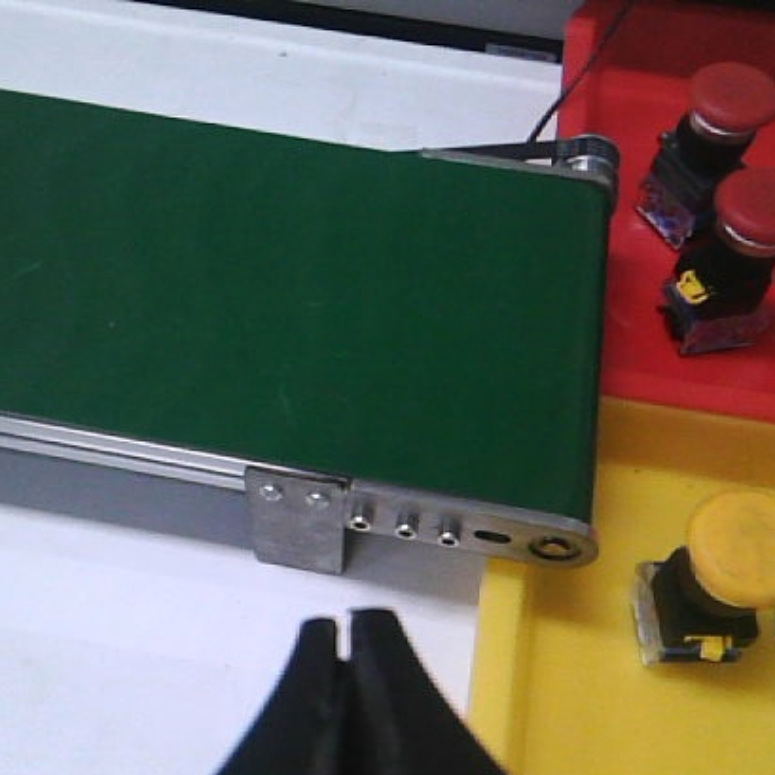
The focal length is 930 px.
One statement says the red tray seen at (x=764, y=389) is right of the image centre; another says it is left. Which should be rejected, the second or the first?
the second

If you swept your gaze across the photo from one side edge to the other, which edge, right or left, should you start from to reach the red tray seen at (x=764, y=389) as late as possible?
left

